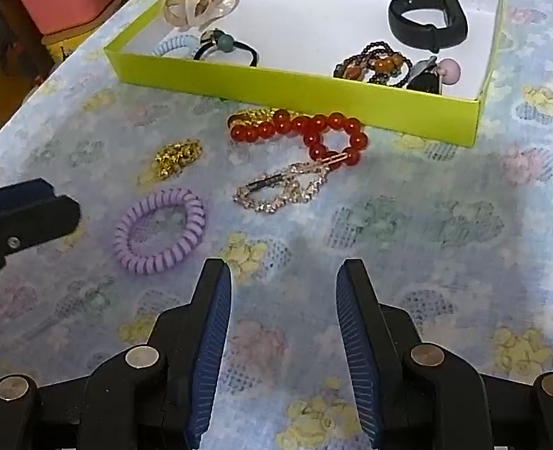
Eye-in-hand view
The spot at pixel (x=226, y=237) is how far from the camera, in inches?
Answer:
8.7 in.
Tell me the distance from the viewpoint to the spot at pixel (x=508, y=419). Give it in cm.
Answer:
6.8 cm.
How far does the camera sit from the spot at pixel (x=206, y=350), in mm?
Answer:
92 mm.
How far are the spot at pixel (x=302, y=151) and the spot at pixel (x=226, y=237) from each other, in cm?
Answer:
6.6 cm.
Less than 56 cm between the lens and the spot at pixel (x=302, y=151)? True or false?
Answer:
True.
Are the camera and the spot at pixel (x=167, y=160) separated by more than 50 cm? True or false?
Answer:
False.
